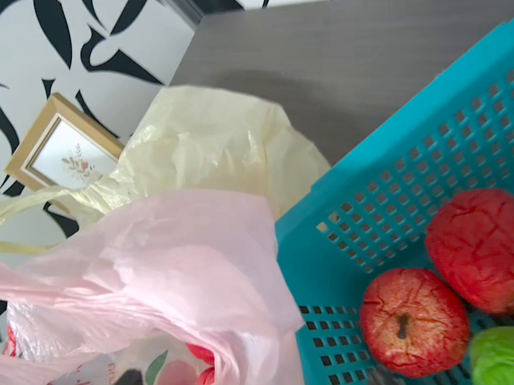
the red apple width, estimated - 6.2 cm.
